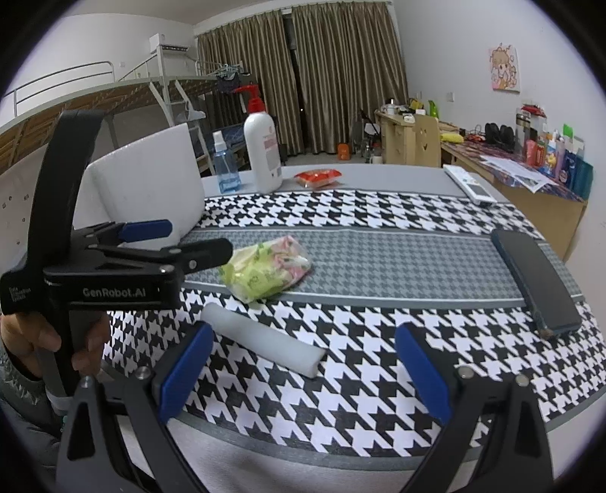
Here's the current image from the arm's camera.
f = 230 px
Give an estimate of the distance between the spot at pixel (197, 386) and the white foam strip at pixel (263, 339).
They're about 6cm apart.
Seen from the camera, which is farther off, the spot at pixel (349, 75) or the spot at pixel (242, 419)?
The spot at pixel (349, 75), I'd say.
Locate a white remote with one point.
(470, 186)
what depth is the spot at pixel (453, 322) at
That's 16cm.
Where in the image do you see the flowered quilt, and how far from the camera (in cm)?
I can't spot any flowered quilt.
